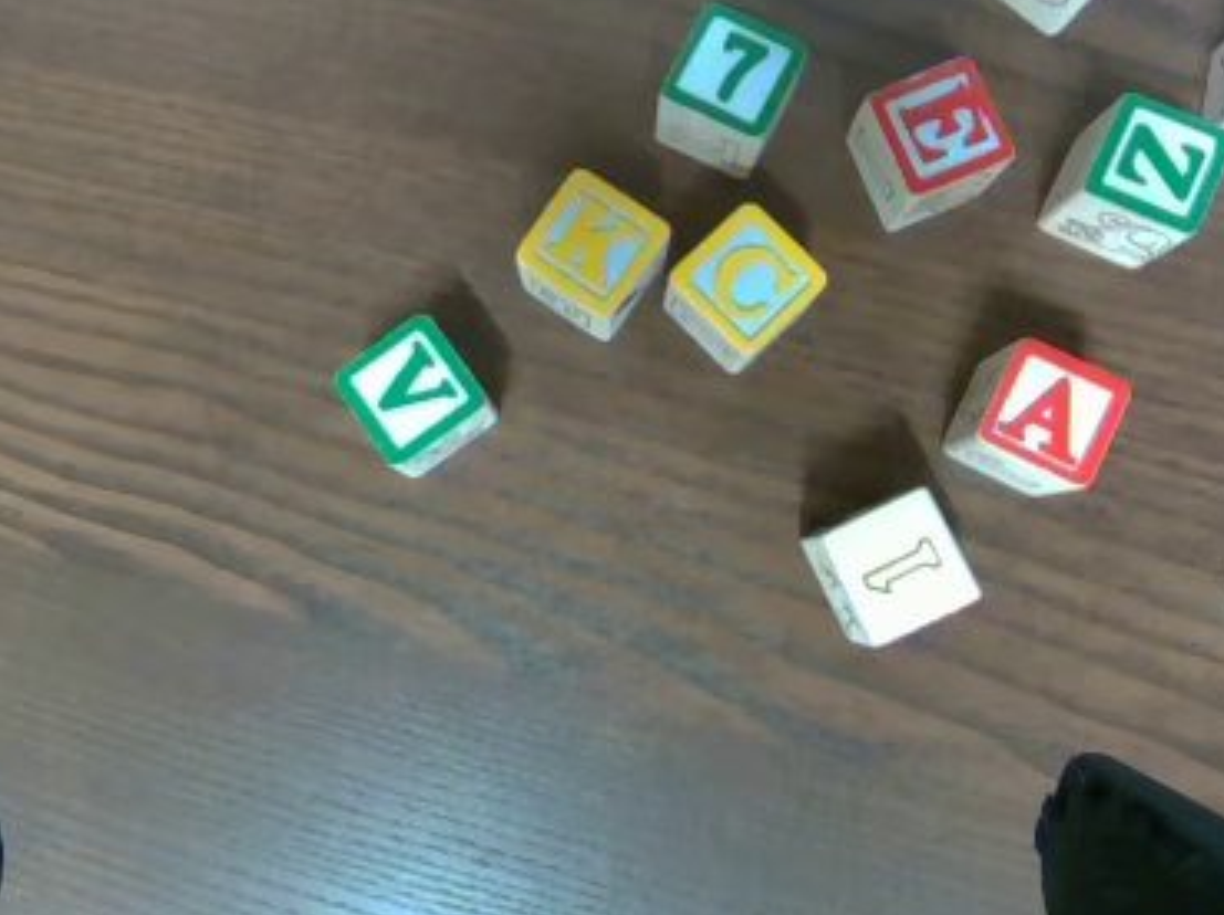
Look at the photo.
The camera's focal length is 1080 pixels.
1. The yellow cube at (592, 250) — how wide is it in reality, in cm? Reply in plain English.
The yellow cube at (592, 250) is roughly 3 cm across.
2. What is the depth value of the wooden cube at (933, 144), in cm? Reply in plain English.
The z-distance from the camera to the wooden cube at (933, 144) is 27 cm.
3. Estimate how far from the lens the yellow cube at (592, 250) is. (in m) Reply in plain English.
The z-distance from the camera to the yellow cube at (592, 250) is 0.28 m.
